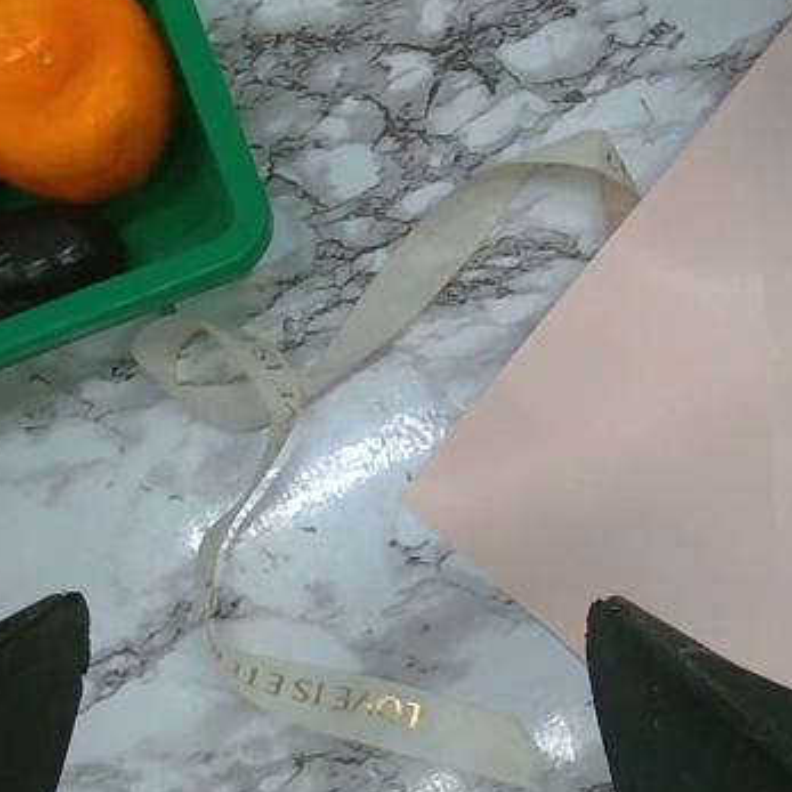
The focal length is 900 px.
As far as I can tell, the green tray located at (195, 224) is 0.345 m from the camera.
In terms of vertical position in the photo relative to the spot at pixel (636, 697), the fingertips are further up.
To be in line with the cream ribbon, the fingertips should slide 0.036 m to the right.
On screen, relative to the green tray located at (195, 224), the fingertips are lower.
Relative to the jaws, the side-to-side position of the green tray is 0.062 m to the left.
